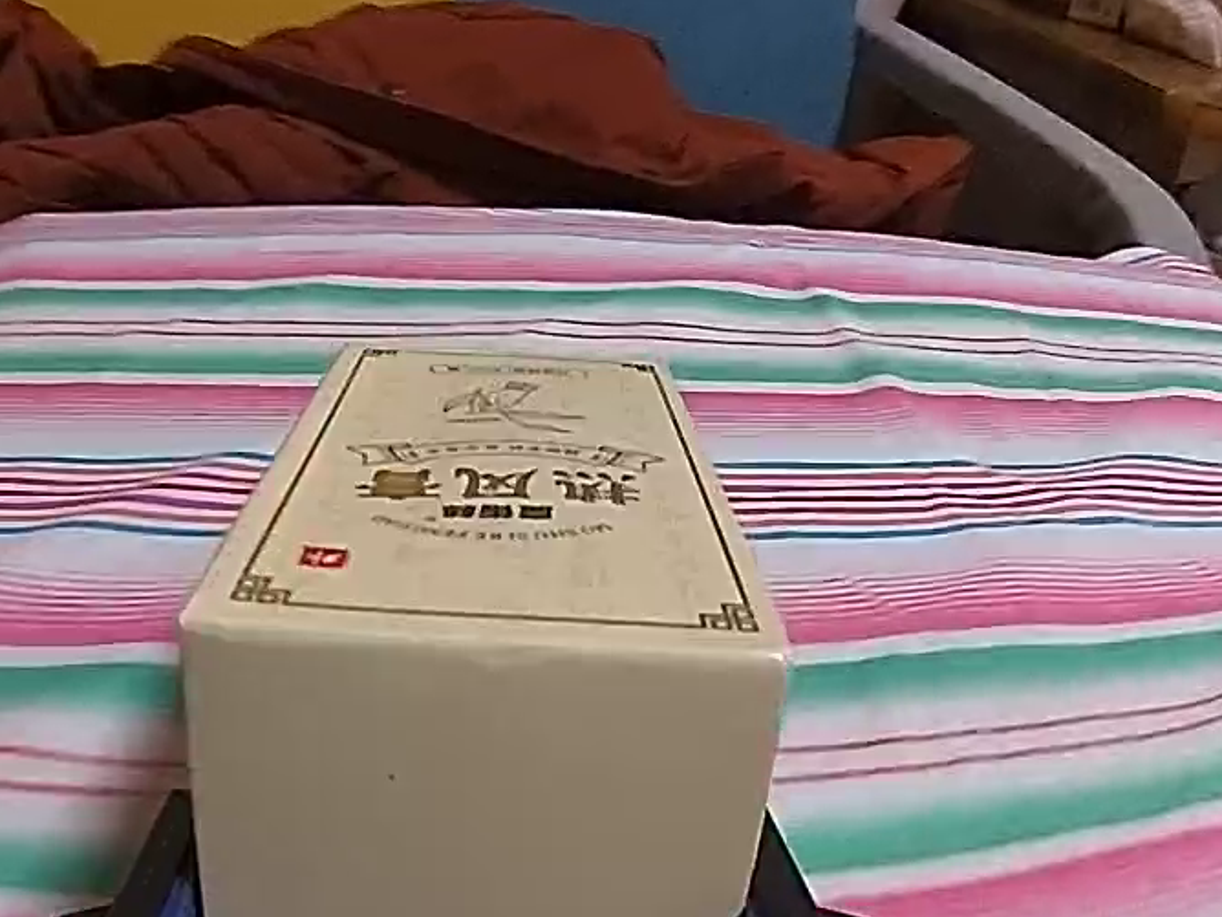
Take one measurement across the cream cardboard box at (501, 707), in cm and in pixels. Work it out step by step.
True size ≈ 4.6 cm
Edge pixels: (185, 690), (779, 722)
Size in the image = √((779 - 185)² + (722 - 690)²) = 595 px
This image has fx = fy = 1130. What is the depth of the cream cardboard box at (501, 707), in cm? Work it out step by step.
Depth = focal length · true size / size in the image = 1130 · 4.6 / 595 = 8.7 cm
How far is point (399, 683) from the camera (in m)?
0.084
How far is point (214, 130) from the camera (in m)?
0.514
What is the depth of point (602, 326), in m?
0.356
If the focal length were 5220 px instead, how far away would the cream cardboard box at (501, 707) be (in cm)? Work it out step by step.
Depth = focal length · true size / size in the image = 5220 · 4.6 / 595 = 40.4 cm
